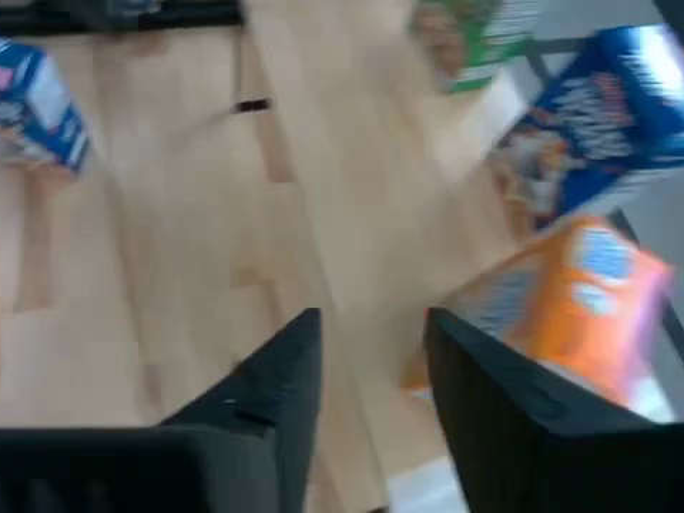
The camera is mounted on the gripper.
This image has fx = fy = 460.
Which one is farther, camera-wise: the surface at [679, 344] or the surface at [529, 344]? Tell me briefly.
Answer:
The surface at [679, 344], it's more distant.
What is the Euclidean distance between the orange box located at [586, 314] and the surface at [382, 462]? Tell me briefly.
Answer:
It's about 14 centimetres.
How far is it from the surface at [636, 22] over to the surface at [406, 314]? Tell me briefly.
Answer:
Somewhere around 240 centimetres.
